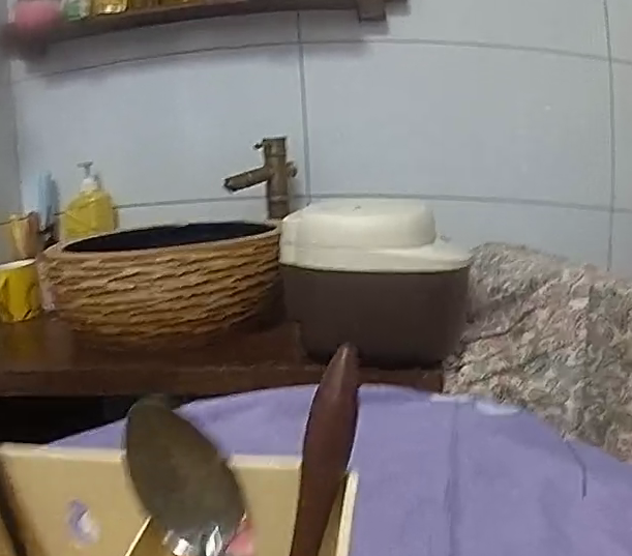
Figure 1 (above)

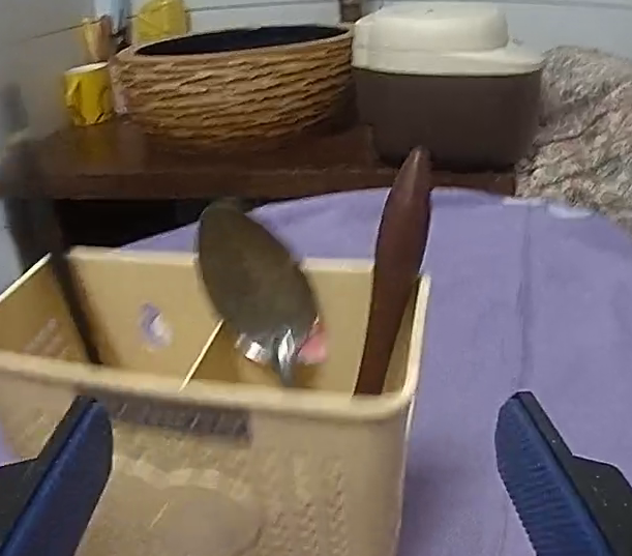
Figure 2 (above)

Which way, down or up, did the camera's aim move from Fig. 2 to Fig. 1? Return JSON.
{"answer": "up"}
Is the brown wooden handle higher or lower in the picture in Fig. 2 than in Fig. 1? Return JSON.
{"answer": "higher"}
